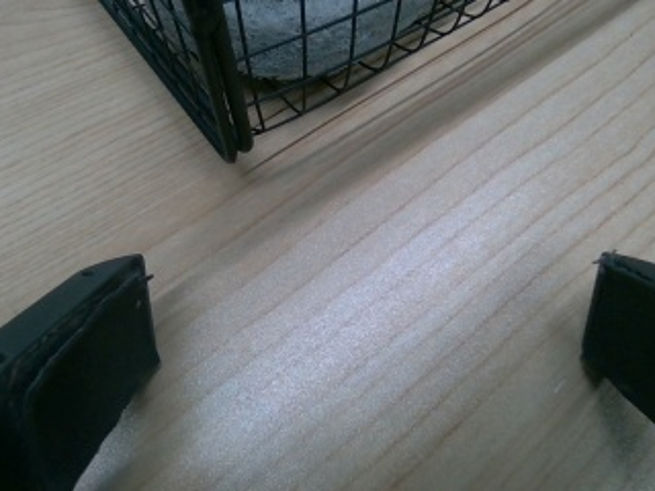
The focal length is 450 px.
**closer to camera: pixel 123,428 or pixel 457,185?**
pixel 123,428

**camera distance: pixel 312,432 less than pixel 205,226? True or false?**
True.

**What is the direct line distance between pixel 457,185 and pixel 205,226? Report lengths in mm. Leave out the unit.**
66

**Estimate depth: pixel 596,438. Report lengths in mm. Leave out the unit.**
89

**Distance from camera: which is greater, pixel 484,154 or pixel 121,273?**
pixel 484,154

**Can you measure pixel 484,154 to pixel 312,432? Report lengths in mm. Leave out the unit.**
83

